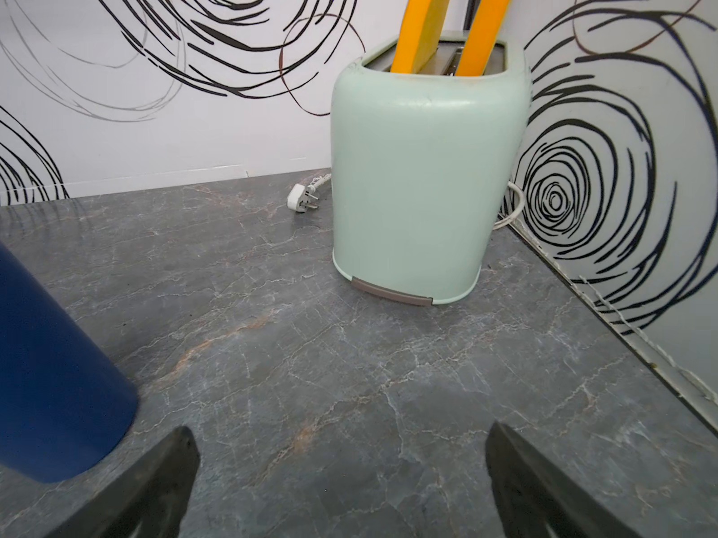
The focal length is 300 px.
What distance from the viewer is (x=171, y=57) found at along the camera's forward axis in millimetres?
375

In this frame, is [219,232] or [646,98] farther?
[219,232]

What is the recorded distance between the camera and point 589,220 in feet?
1.078

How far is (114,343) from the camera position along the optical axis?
24.0cm

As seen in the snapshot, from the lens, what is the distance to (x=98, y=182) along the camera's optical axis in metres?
0.438

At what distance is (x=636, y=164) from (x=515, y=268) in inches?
4.99

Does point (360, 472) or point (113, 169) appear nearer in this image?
point (360, 472)

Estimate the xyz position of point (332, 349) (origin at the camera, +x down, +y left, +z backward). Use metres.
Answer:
(0.060, 0.022, -0.240)

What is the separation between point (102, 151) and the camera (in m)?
0.417

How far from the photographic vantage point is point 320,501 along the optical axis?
0.558 ft

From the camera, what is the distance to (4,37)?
32.4cm

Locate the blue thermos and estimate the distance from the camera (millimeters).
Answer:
(5,335), 122 millimeters

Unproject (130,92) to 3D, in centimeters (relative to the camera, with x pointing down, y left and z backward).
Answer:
(-22.0, 30.6, -38.4)

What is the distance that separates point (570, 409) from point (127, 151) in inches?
23.03

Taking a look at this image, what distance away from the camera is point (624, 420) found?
0.207m

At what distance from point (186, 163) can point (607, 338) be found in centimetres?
54.9

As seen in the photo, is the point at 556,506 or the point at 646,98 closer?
the point at 556,506

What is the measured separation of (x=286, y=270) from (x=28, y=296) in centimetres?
19.0
